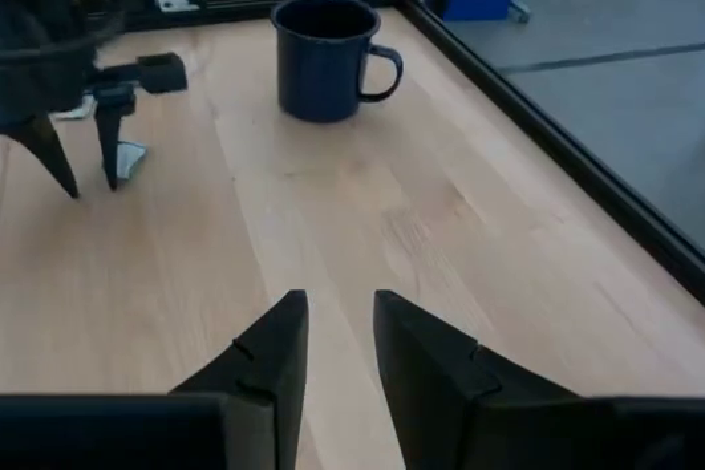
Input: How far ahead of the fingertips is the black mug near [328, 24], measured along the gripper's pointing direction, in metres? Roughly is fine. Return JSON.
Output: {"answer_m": 0.37}
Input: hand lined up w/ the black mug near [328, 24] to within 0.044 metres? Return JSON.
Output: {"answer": false}
